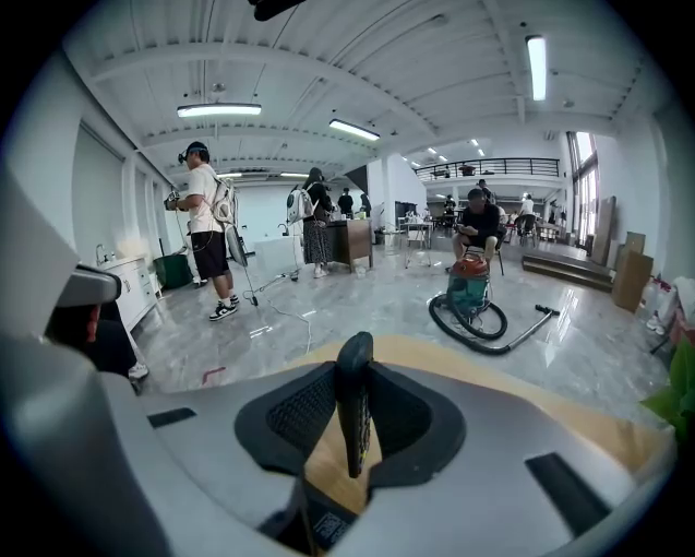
The vector from the surface at 248,340 to the surface at 272,263 has a length of 7.4ft.
From the lens, the surface at 248,340 is about 3.5ft away.
From where the picture was taken, the surface at 307,133 is about 9.8ft away.
Comparing the surface at 277,310 with the surface at 275,267, the nearer to the camera is the surface at 277,310.
The picture puts the surface at 272,263 at a depth of 10.0ft.
